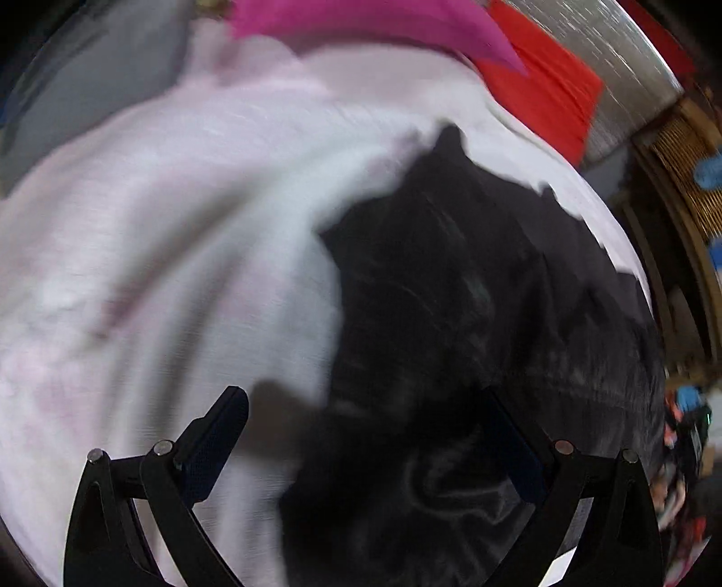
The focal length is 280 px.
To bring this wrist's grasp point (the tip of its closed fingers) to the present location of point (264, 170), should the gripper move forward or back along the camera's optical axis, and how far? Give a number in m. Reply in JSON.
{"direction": "forward", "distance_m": 0.026}

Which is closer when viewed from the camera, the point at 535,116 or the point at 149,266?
the point at 149,266

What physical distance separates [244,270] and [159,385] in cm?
7.1

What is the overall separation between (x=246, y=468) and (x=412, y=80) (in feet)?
1.259

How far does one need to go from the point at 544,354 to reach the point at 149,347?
0.202m

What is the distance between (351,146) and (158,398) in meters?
0.214

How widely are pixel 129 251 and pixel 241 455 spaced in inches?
4.86

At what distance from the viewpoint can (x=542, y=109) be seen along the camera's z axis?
0.401m

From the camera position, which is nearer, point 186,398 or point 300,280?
point 186,398

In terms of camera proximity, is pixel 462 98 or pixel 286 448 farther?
pixel 462 98

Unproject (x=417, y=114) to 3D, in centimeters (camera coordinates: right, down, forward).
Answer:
(6.5, -22.3, 25.3)

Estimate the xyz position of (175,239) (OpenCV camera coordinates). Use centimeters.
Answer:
(-10.0, -3.8, 12.1)

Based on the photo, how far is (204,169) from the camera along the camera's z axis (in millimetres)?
143

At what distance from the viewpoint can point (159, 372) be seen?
100mm

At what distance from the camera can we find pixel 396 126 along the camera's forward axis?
0.227 m

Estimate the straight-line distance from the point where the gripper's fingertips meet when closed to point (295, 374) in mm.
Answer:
31

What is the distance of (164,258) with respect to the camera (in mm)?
116

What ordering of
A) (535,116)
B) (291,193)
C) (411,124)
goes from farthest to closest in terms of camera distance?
(535,116) > (411,124) > (291,193)

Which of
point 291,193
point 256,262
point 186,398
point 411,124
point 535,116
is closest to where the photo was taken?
point 186,398

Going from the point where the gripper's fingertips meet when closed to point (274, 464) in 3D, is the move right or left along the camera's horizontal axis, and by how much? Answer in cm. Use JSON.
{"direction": "left", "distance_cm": 3.7}

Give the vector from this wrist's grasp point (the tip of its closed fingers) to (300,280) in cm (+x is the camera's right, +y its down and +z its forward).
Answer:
(-3.0, -5.0, 0.6)

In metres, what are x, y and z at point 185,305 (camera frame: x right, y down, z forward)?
(-0.084, -0.003, 0.114)

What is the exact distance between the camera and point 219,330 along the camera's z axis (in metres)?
0.117

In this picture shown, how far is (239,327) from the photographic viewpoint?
12.1 cm

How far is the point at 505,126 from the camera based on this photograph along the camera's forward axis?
0.329 metres

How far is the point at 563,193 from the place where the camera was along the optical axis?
327 mm

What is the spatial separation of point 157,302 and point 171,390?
4.3 cm
